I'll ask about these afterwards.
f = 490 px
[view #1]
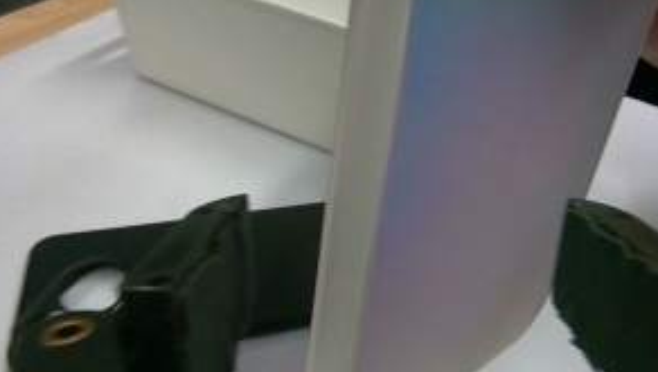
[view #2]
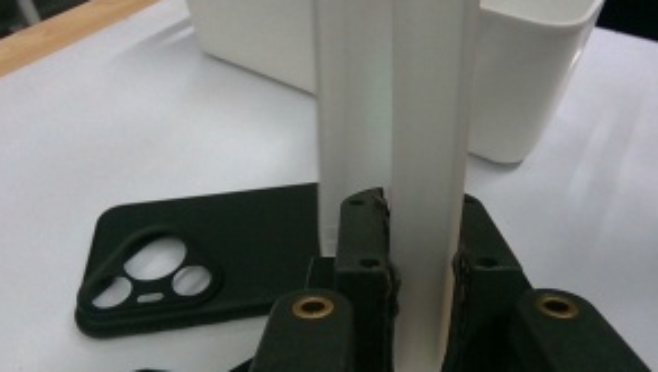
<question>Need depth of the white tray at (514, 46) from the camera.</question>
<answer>23.8cm</answer>
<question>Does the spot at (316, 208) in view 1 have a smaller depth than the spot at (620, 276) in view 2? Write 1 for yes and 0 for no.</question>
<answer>0</answer>
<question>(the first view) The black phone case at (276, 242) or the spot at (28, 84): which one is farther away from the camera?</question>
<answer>The spot at (28, 84)</answer>
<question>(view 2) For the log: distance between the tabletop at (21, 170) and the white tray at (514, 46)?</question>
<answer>28.7cm</answer>
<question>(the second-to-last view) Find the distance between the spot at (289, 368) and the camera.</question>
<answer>22.1cm</answer>
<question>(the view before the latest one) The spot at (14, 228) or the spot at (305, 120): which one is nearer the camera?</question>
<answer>The spot at (14, 228)</answer>
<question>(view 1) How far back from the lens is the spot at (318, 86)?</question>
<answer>30.6cm</answer>
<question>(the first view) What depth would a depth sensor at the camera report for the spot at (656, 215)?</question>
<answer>31.8cm</answer>
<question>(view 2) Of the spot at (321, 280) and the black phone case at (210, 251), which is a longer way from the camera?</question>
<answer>The black phone case at (210, 251)</answer>
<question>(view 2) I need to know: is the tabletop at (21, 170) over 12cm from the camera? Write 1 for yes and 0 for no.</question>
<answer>1</answer>
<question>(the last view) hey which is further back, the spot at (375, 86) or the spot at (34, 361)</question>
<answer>The spot at (34, 361)</answer>
